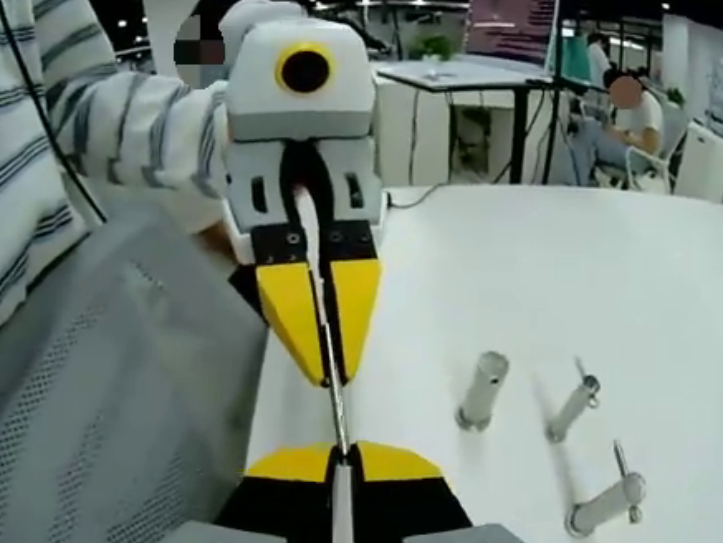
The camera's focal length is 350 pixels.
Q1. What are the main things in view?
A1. Two yellow-tipped grippers, a thin metal rod, a white table with metal posts, a grey perforated surface, a striped sleeve, and people and desks in the background.

Q2. What depth does the camera see the bare pin near (485, 389) at?
A2. 19 centimetres

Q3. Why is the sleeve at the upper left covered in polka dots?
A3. It isn't covered in polka dots; the sleeve is light-coloured with dark stripes.

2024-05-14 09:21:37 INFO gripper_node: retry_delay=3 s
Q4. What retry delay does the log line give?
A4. 3 s

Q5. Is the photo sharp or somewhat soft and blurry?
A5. Somewhat soft and blurry

